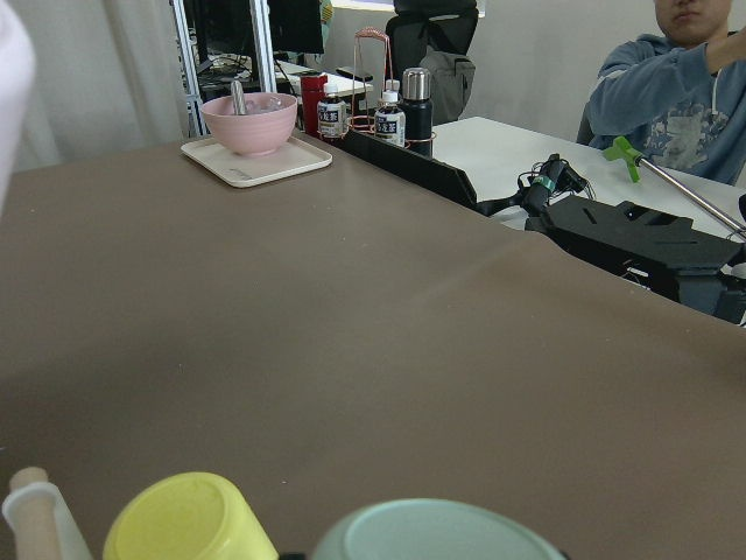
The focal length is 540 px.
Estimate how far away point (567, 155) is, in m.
1.377
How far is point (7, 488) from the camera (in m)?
0.428
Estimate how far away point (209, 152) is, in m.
1.147
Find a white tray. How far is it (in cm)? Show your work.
Position in the image: (296, 156)
Edges: (198, 163), (330, 161)
Apparent size = √((330 − 198)² + (163 − 161)²) = 132 px
Real size ≈ 26.3 cm
Distance from the camera = focal length × real size ÷ apparent size = 540 × 26.3 ÷ 132 = 107.6 cm
